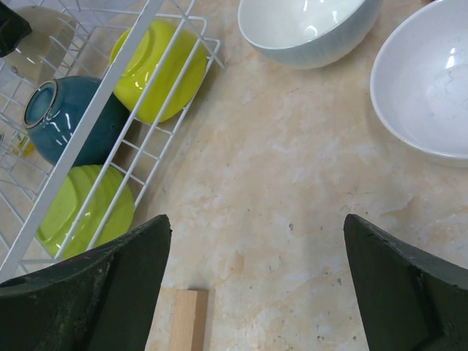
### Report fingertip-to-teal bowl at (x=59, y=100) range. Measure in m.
0.29

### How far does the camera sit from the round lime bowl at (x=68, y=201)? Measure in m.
0.30

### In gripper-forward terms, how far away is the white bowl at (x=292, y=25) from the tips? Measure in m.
0.22

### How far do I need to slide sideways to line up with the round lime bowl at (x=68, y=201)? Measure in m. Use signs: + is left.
0.18

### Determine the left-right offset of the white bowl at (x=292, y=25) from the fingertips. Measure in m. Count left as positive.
-0.03

